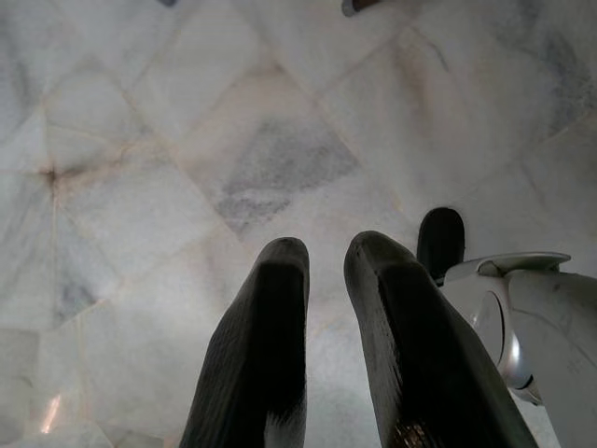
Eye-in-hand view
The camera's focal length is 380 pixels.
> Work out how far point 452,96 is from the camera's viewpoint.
approximately 24.4 in
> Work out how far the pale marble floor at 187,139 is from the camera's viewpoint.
approximately 27.8 in
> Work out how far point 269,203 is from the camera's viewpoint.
approximately 26.8 in
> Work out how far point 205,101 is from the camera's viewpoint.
approximately 27.4 in
